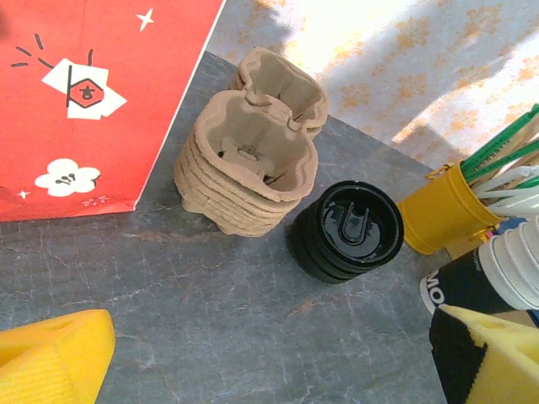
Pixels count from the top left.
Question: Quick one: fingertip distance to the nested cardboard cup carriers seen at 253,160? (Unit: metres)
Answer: 0.234

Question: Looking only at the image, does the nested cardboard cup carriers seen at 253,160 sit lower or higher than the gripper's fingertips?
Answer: Higher.

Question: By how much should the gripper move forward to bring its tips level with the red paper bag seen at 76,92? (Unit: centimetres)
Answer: 10.3

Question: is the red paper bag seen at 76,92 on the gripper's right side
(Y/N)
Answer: N.

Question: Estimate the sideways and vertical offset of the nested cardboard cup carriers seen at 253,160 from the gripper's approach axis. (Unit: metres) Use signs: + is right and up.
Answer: (-0.016, -0.029)

